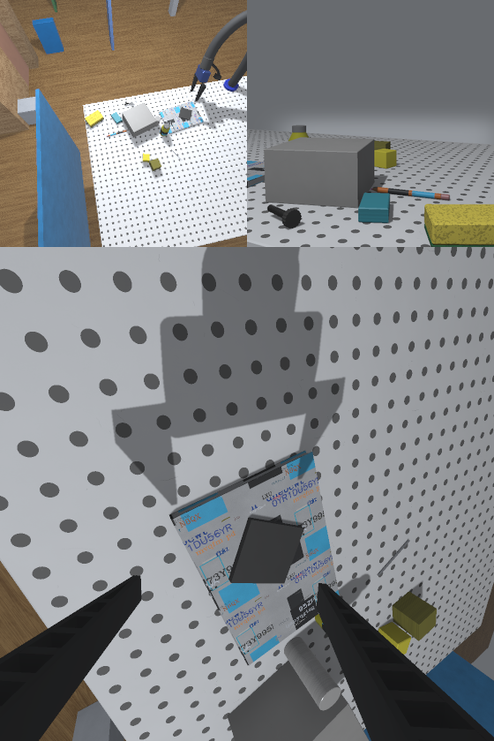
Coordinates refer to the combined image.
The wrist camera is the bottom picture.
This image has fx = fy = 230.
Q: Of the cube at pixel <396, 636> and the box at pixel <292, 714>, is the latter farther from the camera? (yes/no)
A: No
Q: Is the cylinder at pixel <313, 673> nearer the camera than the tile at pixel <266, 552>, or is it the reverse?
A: The tile
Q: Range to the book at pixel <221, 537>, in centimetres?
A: ~22.4 centimetres
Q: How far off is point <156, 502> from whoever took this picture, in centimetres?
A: ~20.1 centimetres
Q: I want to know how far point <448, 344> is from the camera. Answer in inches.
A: ~11.9 inches
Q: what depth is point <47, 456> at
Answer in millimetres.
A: ~161 millimetres
